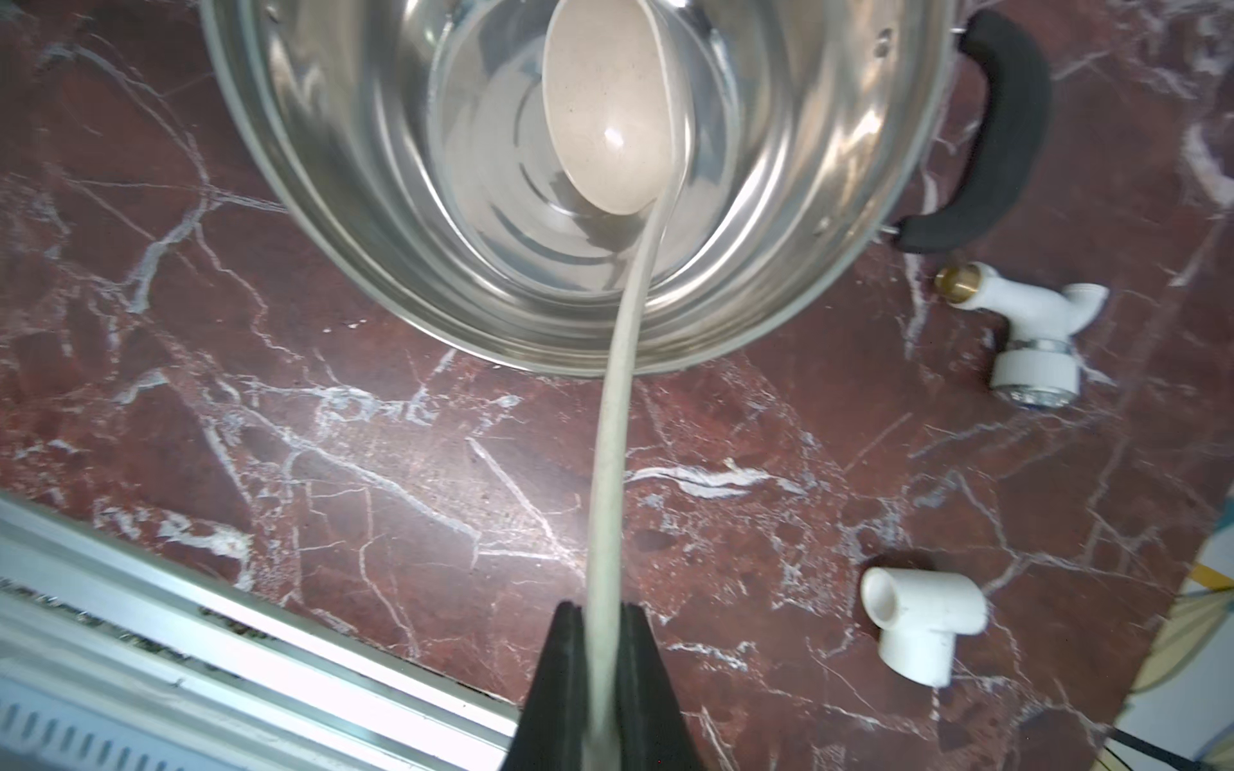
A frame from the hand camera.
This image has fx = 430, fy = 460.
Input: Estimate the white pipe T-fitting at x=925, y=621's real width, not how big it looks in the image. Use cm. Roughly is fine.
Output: Close to 6 centimeters.
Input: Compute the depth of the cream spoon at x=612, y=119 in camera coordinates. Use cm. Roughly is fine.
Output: It's about 20 centimeters away.
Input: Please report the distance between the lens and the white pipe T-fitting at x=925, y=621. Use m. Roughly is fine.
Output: Roughly 0.27 meters.
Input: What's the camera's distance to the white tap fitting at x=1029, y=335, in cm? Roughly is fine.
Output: 28 centimeters, roughly.
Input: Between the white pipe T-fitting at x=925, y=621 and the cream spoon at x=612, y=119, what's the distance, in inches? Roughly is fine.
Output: Straight line: 13 inches.
